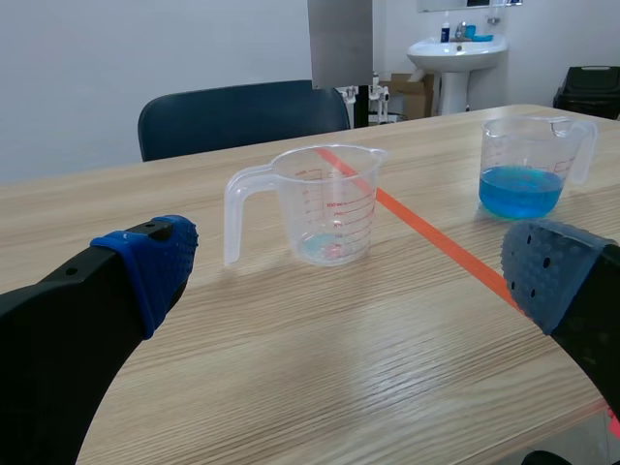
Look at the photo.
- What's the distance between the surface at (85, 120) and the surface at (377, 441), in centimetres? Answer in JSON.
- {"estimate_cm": 177.6}
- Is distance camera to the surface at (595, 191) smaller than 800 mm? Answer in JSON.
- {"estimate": true}
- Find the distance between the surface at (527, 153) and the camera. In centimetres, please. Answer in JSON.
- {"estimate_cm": 35.8}
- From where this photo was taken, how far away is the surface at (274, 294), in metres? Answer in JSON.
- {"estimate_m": 0.309}
